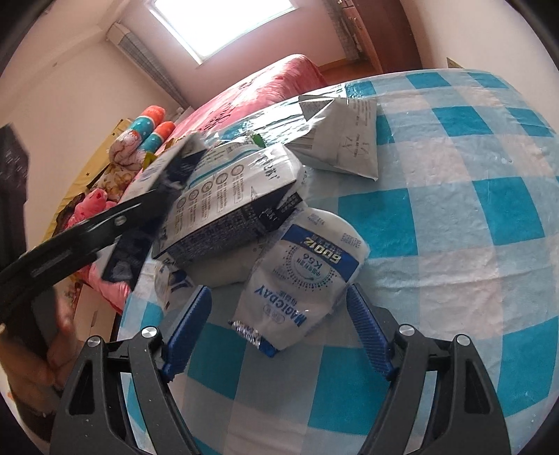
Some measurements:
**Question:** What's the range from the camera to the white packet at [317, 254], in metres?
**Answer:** About 0.122 metres.

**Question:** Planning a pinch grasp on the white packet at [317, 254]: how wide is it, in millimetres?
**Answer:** About 52 millimetres.

